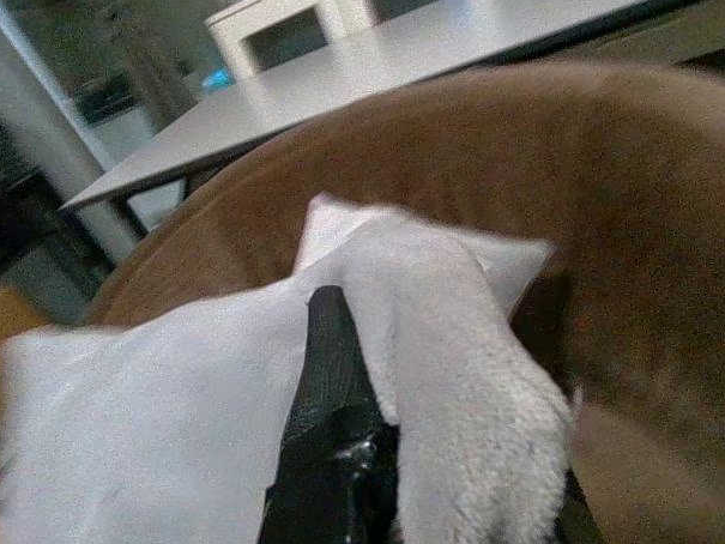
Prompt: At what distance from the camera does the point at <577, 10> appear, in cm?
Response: Depth: 62.8 cm.

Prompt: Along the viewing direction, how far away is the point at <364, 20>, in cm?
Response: Roughly 120.4 cm.

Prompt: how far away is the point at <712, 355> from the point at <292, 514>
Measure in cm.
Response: About 44.2 cm.

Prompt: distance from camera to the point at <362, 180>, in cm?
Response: That's 59.6 cm.

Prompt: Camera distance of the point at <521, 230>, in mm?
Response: About 522 mm from the camera.

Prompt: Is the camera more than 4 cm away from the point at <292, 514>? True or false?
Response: True.

